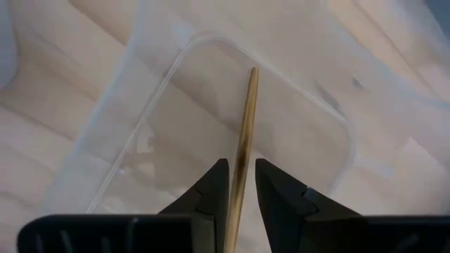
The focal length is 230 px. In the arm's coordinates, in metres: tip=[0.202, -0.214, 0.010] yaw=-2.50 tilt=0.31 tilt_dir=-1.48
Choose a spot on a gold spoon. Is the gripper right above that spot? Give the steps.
Gold spoon: pixel (244, 151)
Spot straight below the gripper: (237, 157)
Error right in the picture ≈ 0.004 m
Error up in the picture ≈ 0.003 m
Picture right, in the arm's axes = (cos(yaw), sin(yaw)) = (cos(-2.50), sin(-2.50)) = (-0.801, -0.598)
Picture up, in the arm's axes = (-sin(yaw), cos(yaw)) = (0.598, -0.801)
Move = error right × picture right + error up × picture up = 0.004 × (-0.801, -0.598) + 0.003 × (0.598, -0.801) = (-0.001, -0.005) m
Target = tip + move = (0.202, -0.214) + (-0.001, -0.005) = (0.201, -0.219) m
Distance to move = √((-0.001)² + (-0.005)²) = 0.005 m
Lined up (within 0.02 m)? 0.005 < 0.02, so yes
